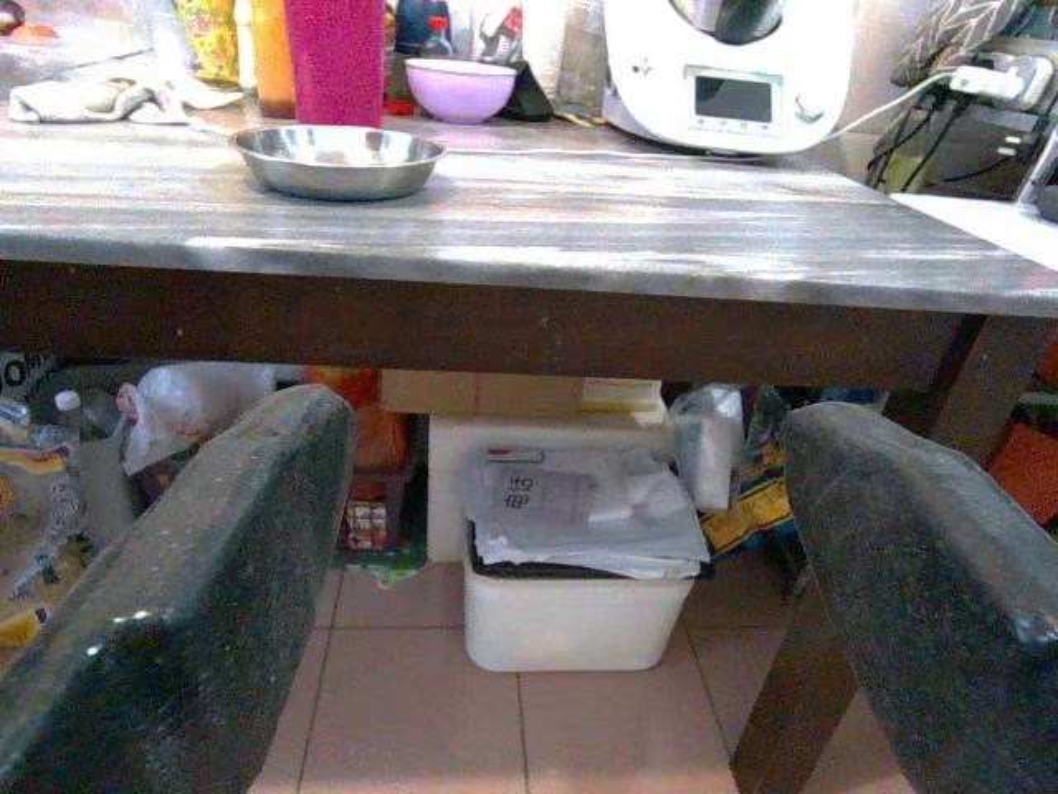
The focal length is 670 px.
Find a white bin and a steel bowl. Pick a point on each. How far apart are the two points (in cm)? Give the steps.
White bin: pixel (526, 624), depth: about 89.0 cm
Steel bowl: pixel (333, 166), depth: about 44.1 cm
Difference across the image: about 47.9 cm
Depth difference = 89.0 - 44.1 = 44.9 cm
Straight-line distance = sqrt(difference across the image^2 + depth difference^2) = sqrt(47.9^2 + 44.9^2) = 65.7 cm
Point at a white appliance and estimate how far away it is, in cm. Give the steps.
Location: (766, 95)
Edges: (610, 76), (848, 76)
Span in pixels = 848 - 610 = 238 px
Physical span: about 28.2 cm
Distance = focal length * physical span / span in pixels = 670 * 28.2 / 238 = 79.4 cm
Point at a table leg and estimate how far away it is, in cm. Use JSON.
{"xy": [787, 698], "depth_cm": 73.9}
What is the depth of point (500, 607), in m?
0.869
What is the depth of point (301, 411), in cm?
8.7
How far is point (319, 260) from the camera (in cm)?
38.3
